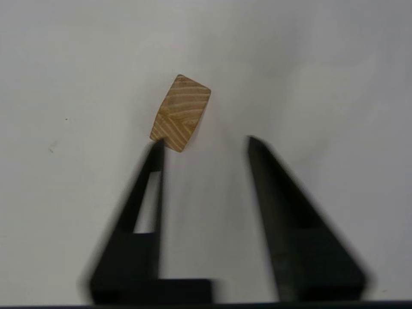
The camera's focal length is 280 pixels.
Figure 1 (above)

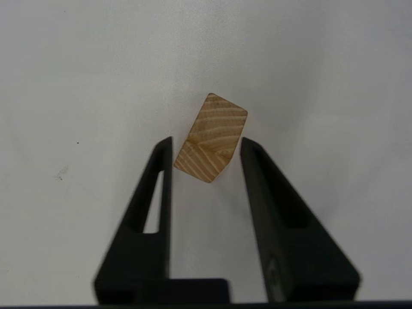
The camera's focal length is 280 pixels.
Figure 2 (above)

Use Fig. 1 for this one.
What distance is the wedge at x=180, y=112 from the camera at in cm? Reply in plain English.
Close to 16.8 cm.

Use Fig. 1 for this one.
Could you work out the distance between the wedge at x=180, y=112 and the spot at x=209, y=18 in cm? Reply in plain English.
I'd say 6.2 cm.

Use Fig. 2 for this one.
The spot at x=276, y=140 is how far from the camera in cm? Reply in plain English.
About 16.0 cm.

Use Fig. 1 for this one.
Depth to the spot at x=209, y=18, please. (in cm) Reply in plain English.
Looks like 17.3 cm.

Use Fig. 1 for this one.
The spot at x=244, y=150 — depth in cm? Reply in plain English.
Roughly 19.5 cm from the viewpoint.

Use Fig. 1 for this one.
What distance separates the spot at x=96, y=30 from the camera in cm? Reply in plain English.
The spot at x=96, y=30 sits about 17.4 cm away.

